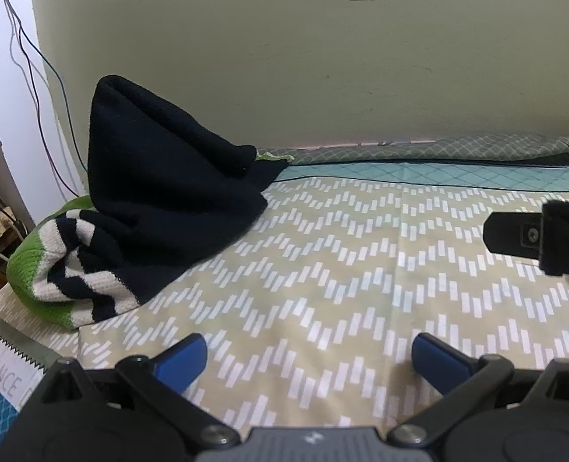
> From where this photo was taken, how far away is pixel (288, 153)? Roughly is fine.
45 centimetres.
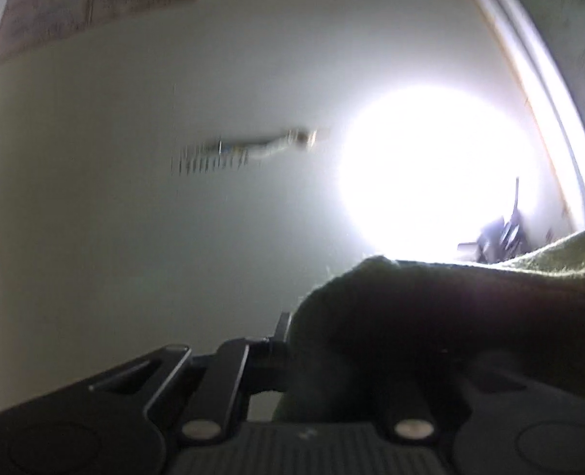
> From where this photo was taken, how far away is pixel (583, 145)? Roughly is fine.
65 centimetres.
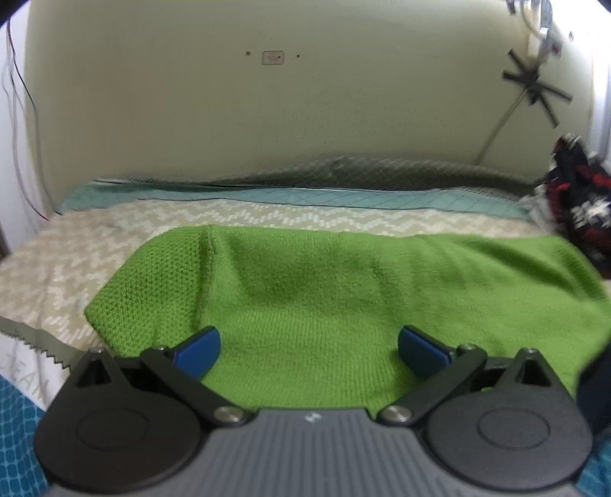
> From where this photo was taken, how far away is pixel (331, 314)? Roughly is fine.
17 centimetres.
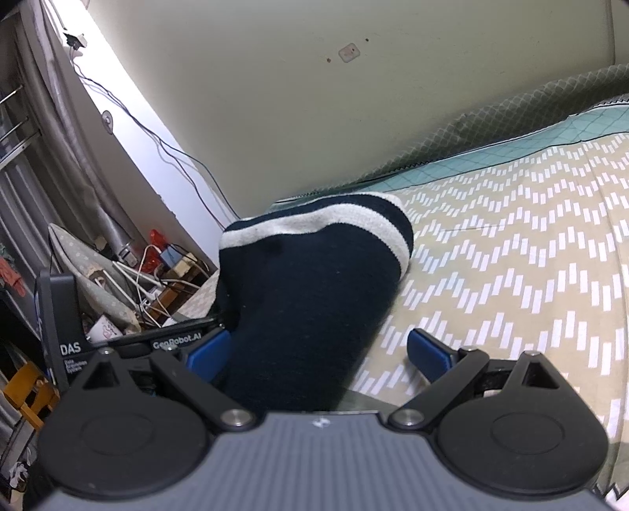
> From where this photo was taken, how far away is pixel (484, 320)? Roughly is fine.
12 centimetres.
